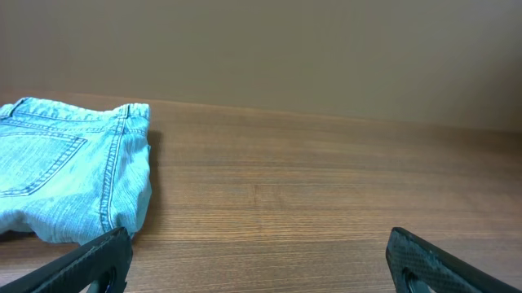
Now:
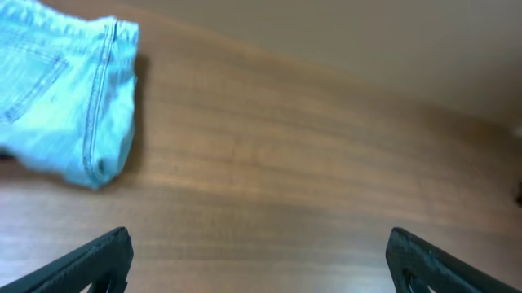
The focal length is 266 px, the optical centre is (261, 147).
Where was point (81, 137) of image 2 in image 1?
[98, 197]
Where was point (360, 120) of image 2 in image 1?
[377, 151]
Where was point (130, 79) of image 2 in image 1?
[144, 147]
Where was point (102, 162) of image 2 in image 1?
[120, 216]
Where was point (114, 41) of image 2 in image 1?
[128, 118]
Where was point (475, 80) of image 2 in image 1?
[477, 95]
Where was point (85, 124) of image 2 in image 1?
[102, 184]
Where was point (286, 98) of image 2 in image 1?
[297, 145]
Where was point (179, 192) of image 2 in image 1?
[204, 245]
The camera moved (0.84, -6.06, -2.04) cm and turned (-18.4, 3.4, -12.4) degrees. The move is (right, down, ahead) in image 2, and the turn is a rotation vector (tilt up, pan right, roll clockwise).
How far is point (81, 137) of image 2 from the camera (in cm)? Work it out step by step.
Same point in image 1: (98, 197)
Lens distortion: small
With the camera's turn undone = (98, 197) rotated by (18.4, -3.4, 12.4) degrees = (75, 72)
Disparity in y = 72 - 137 = -65 px
Pixels from centre = 72 - 147 = -75 px
Depth = (focal length * move down - pixels from centre * move ahead) / disparity = (266 * (-6.06) - (-75) * (-2.04)) / (-65) = (-1611.96 - 153) / (-65) = -1764.96 / (-65) = 27.2 cm
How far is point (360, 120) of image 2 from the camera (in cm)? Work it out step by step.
Same point in image 1: (377, 151)
Lens distortion: small
With the camera's turn undone = (377, 151) rotated by (18.4, -3.4, 12.4) degrees = (368, 89)
Disparity in y = 89 - 120 = -31 px
Pixels from centre = 89 - 147 = -58 px
Depth = (focal length * move down - pixels from centre * move ahead) / disparity = (266 * (-6.06) - (-58) * (-2.04)) / (-31) = (-1611.96 - 118.32) / (-31) = -1730.28 / (-31) = 55.8 cm
